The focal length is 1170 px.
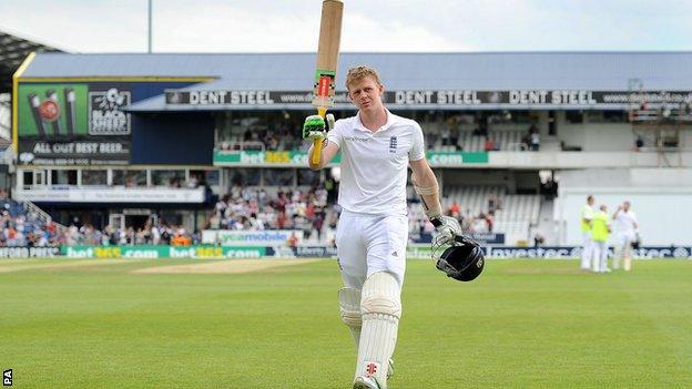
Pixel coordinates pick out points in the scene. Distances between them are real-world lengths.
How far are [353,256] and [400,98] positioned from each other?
4837 centimetres

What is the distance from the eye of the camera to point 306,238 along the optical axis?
173 ft

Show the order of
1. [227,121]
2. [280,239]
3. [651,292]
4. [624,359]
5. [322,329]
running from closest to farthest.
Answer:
[624,359]
[322,329]
[651,292]
[280,239]
[227,121]

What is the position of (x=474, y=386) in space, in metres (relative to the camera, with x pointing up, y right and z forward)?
(-1.40, 0.94, 8.58)

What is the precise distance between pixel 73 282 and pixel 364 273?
59.1 feet

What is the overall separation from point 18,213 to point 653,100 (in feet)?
101

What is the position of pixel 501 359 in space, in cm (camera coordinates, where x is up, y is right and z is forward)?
(-144, 136, 1025)

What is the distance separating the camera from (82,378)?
353 inches

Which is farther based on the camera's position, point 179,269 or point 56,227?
point 56,227

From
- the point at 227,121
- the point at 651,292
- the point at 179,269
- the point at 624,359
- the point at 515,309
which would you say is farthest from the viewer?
the point at 227,121

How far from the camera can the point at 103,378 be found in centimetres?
898

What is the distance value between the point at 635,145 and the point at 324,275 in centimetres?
3123

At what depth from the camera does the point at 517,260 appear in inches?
1564

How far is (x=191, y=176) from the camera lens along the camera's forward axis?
60594mm

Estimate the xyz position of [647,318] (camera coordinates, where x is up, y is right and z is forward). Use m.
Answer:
(-1.54, 3.73, 14.55)

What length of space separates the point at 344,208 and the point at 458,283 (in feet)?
53.2

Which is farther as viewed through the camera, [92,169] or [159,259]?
[92,169]

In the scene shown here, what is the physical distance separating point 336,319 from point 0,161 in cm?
4865

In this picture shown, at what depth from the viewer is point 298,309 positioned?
1645 cm

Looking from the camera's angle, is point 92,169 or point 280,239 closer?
point 280,239

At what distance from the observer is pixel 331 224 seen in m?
52.8

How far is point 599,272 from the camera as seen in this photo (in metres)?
28.5

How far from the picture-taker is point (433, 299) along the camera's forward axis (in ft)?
61.4
